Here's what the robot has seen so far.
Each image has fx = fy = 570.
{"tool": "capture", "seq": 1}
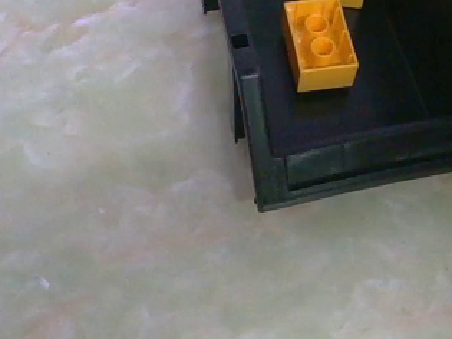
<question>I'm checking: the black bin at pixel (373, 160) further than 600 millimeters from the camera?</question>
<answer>No</answer>
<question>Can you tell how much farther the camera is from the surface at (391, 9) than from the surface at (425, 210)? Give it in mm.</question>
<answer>50</answer>
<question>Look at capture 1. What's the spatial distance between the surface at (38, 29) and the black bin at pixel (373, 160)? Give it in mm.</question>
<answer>215</answer>
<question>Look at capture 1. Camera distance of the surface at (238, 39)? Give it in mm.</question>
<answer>245</answer>
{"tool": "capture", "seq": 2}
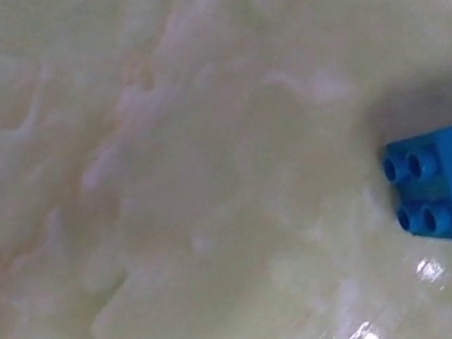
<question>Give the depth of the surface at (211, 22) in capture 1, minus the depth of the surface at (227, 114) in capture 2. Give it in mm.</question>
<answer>173</answer>
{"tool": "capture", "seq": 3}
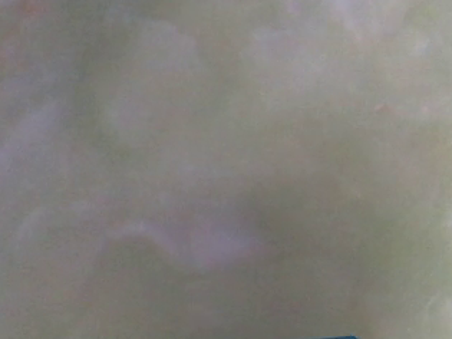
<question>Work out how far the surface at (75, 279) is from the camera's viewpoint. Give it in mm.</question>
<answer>120</answer>
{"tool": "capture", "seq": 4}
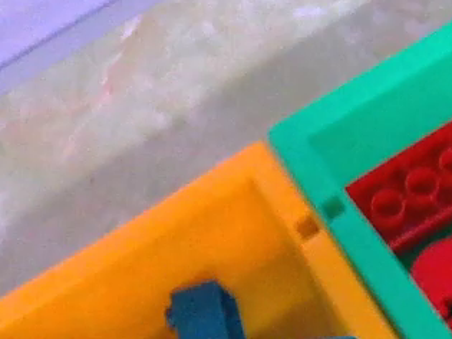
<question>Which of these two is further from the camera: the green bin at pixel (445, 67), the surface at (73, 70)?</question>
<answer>surface at (73, 70)</answer>
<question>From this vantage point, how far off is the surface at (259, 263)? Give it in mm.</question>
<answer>235</answer>
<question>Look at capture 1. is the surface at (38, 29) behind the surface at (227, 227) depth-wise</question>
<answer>Yes</answer>
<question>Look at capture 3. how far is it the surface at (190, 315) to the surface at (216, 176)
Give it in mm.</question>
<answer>30</answer>
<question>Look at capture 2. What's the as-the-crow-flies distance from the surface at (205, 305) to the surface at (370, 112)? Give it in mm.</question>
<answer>81</answer>
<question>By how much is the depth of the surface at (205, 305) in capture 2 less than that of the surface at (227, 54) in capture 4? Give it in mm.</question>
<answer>129</answer>
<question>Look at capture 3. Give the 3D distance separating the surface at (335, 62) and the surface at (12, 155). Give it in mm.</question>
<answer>72</answer>
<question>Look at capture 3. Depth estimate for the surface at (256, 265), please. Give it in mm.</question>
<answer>119</answer>
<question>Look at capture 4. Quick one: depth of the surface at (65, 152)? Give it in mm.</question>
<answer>300</answer>
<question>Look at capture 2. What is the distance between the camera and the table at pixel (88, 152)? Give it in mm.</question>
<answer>169</answer>
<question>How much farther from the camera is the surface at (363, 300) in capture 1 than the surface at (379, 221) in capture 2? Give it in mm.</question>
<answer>88</answer>
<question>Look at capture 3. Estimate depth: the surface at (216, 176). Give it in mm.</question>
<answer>121</answer>
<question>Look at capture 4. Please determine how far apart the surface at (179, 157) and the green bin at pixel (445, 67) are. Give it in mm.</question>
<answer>138</answer>
